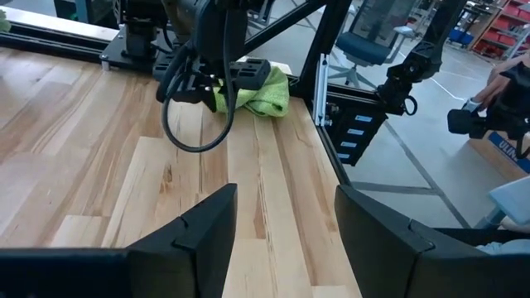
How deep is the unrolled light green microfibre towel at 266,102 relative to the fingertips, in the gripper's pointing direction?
16 inches
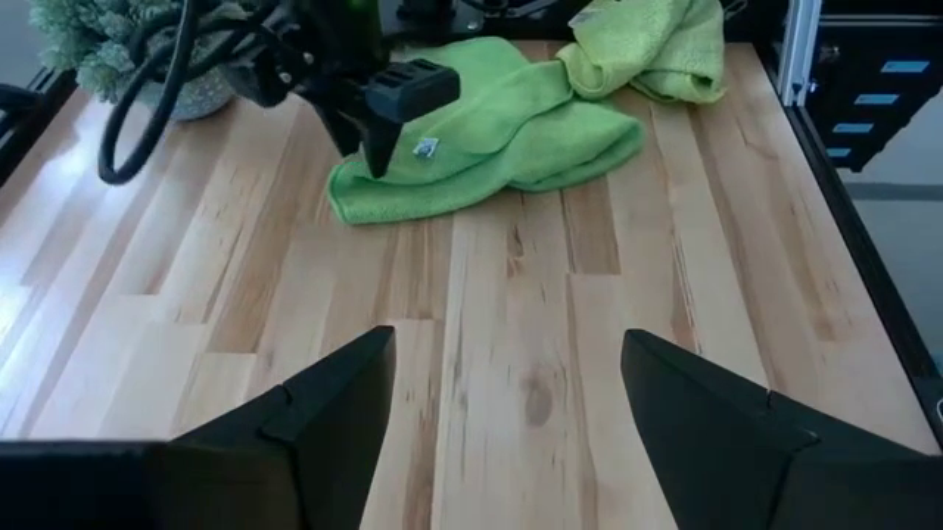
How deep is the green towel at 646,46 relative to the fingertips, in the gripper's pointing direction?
15 inches
